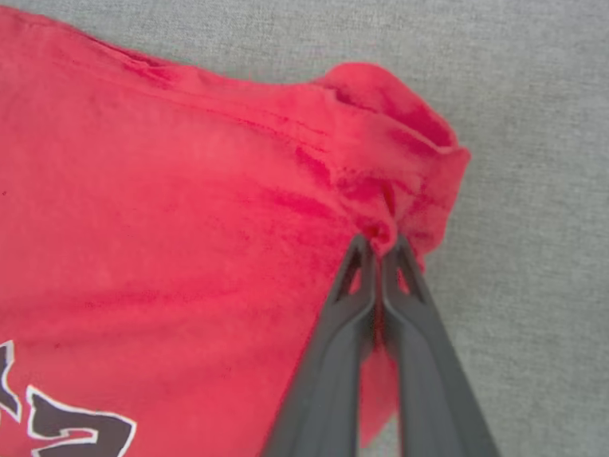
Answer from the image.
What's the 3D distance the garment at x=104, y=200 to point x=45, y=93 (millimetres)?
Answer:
69 millimeters
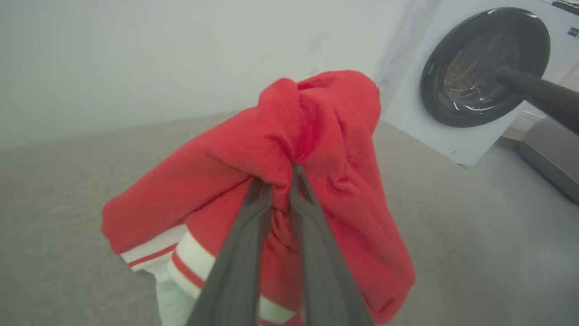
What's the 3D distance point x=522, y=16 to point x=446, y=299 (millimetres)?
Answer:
898 millimeters
